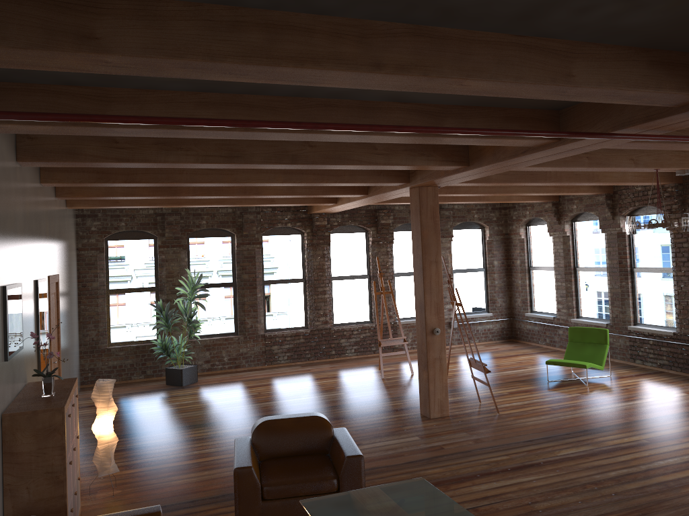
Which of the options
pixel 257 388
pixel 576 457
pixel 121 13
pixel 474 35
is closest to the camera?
pixel 121 13

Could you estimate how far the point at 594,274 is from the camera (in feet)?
38.5

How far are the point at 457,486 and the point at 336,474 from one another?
1.34 m

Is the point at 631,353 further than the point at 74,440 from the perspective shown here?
Yes

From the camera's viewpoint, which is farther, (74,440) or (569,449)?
(569,449)

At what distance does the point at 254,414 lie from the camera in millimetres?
8435

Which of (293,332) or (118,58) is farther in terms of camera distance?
(293,332)

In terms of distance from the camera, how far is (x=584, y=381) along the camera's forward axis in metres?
9.61

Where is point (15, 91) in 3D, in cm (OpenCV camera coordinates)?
(-206, -87, 373)

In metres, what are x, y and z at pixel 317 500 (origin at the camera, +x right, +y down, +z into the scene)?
(-0.18, 1.83, 4.05)

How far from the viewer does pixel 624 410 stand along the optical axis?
25.7 ft

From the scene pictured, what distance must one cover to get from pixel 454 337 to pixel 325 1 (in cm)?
1161

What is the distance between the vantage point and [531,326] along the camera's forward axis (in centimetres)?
1337

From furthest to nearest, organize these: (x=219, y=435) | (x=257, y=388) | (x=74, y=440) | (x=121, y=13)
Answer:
1. (x=257, y=388)
2. (x=219, y=435)
3. (x=74, y=440)
4. (x=121, y=13)

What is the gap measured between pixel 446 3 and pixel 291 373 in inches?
369

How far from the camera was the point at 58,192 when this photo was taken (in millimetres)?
7790

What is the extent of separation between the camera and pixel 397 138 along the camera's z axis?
4710 mm

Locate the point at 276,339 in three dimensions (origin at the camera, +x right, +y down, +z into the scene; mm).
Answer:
(-1385, 2216, 12088)

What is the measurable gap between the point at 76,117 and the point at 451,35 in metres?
2.07

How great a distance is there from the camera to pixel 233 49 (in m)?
2.73

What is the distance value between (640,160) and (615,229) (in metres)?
3.96

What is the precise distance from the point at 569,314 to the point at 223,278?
7113mm

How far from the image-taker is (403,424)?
7.66 meters
